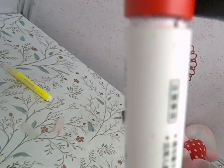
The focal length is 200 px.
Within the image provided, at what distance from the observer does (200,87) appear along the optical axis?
0.612m

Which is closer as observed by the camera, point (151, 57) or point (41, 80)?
point (151, 57)

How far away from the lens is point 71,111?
0.527m

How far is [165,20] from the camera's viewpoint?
1.65 inches

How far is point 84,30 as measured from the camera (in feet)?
2.487

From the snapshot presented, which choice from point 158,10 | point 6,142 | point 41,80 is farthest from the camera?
point 41,80

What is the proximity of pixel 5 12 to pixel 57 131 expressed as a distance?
51.4 centimetres

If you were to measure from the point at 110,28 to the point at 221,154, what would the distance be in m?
0.562

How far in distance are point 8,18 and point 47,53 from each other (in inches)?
6.74

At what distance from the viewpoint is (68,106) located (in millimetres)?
540

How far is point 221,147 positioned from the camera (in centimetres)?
62.4

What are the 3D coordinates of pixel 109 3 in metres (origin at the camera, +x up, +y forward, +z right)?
(0.234, 0.689, 0.000)

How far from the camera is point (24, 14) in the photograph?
822 millimetres

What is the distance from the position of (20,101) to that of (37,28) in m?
0.349

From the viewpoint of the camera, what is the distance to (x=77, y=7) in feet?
2.447

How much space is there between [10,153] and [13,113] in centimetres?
9.5

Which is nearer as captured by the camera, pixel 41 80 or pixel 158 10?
pixel 158 10

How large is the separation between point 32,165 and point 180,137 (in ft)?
1.288

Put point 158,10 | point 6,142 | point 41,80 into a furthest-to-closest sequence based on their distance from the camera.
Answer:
point 41,80
point 6,142
point 158,10

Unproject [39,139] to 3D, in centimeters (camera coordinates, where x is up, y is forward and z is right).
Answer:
(-10.7, 43.1, -14.2)

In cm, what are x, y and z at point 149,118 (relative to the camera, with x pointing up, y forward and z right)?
(-0.7, 4.5, 0.9)

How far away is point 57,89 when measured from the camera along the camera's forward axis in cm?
57.0

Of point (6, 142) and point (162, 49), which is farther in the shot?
point (6, 142)
